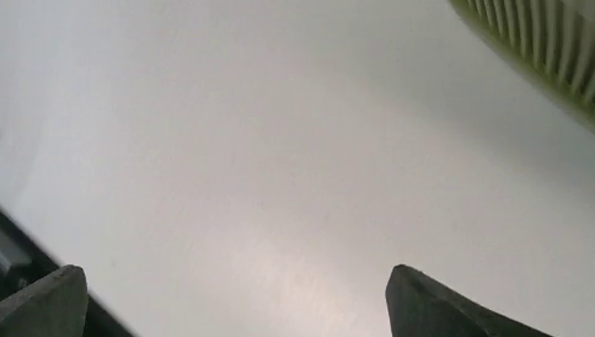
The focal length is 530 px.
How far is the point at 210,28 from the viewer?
0.30m

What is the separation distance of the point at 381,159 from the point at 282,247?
7.0 cm

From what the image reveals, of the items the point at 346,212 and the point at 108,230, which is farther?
the point at 108,230

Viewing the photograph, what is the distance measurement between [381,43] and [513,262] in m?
0.11

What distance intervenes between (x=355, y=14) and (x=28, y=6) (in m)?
0.24

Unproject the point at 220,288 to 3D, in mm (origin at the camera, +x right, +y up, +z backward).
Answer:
(-44, -68, -295)

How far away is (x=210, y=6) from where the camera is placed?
297 mm

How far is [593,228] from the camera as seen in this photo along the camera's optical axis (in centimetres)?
21.8

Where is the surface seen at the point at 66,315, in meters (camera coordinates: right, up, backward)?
(-0.056, -0.036, -0.122)

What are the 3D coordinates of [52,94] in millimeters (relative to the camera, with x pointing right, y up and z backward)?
(-169, 52, -355)

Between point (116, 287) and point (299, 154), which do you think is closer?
point (299, 154)

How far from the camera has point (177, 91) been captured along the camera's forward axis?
30.7cm

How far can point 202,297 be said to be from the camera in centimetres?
30.1

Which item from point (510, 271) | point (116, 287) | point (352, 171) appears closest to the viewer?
point (510, 271)

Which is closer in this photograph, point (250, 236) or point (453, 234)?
point (453, 234)

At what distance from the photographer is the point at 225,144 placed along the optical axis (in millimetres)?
293

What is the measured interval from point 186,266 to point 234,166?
0.222 ft

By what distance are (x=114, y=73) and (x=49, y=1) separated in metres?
0.08

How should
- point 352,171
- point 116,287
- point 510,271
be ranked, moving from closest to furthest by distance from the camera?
point 510,271, point 352,171, point 116,287

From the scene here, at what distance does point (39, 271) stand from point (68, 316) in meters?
0.28

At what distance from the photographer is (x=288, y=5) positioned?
276 millimetres

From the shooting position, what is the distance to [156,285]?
316 mm

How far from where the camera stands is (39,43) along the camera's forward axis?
0.36 metres
